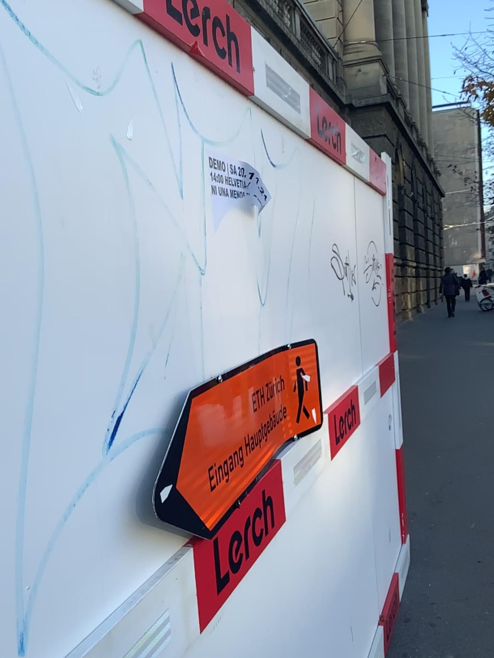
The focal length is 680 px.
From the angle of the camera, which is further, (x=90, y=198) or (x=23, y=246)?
(x=90, y=198)

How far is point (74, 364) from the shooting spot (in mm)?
839

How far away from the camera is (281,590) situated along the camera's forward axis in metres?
1.55

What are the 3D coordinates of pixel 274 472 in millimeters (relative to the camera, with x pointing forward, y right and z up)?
(1521, 63, -322)

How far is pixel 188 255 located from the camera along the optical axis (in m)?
1.17

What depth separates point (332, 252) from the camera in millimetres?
2185

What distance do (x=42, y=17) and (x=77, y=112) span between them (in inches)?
4.5

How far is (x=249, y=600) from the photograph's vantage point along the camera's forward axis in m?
1.36

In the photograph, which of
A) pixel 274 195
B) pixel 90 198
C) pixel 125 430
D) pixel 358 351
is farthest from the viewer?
pixel 358 351

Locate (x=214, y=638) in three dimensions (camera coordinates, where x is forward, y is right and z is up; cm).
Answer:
(120, -6, -55)

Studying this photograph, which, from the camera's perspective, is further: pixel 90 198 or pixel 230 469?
pixel 230 469

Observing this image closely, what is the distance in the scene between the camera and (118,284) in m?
0.95

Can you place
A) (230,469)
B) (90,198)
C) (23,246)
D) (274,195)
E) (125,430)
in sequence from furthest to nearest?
(274,195) → (230,469) → (125,430) → (90,198) → (23,246)

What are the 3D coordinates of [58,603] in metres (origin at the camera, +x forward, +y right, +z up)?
(0.79, -0.22, -0.32)

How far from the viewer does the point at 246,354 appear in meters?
1.44

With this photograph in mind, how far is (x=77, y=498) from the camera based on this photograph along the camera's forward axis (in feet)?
2.73

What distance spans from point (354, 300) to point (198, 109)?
142 cm

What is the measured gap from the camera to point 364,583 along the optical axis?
2461 millimetres

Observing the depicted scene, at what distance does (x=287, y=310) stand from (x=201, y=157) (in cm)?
58

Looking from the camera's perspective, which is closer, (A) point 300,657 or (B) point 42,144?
(B) point 42,144

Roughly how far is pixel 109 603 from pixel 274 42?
1.44m

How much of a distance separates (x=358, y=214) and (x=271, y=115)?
41.3 inches

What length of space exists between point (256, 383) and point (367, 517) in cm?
136
